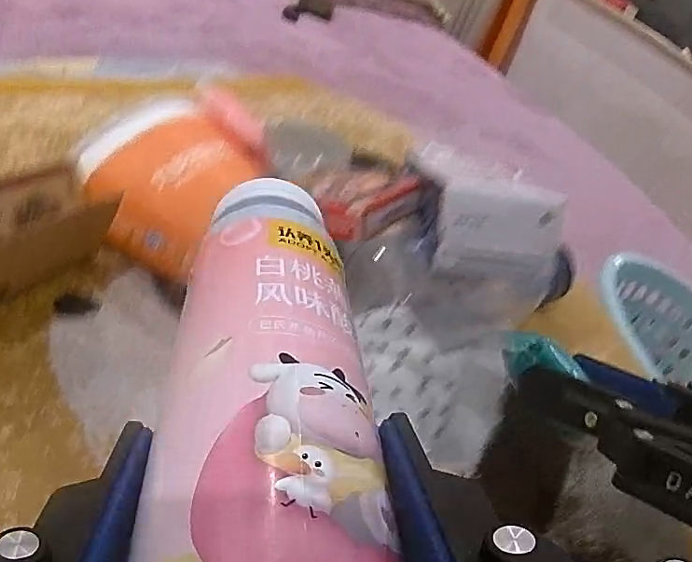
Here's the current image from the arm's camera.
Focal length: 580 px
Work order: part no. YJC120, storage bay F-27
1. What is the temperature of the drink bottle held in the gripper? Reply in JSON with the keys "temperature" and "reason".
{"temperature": null, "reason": "A photo can't show how warm or cold the bottle is."}
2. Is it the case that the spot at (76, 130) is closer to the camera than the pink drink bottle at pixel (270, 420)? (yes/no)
no
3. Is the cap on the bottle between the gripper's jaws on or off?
The cap is on.
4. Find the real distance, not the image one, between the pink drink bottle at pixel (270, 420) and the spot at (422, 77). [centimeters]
135.8 centimetres
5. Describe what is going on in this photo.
A gripper is holding a pink bottle decorated with a cartoon cow and a small white bird. Behind it, a blurry assortment of things lies on a yellowish surface, including an orange container, some boxes and clear plastic items. A light blue basket with holes is at the right, and a pink surface stretches across the background.
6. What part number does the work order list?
Part no. YJC120
